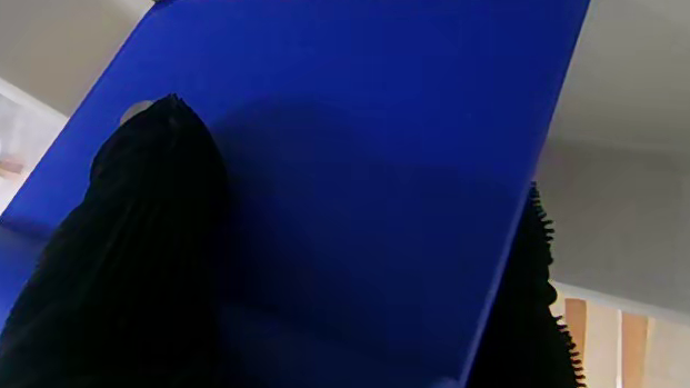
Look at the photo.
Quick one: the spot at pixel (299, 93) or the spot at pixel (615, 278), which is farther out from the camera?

the spot at pixel (615, 278)

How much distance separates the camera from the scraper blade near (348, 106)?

approximately 114 millimeters

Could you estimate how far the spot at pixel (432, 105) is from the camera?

approximately 108 millimeters

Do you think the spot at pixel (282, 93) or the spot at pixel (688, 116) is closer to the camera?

the spot at pixel (282, 93)

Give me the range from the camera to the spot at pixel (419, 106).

approximately 109 millimeters

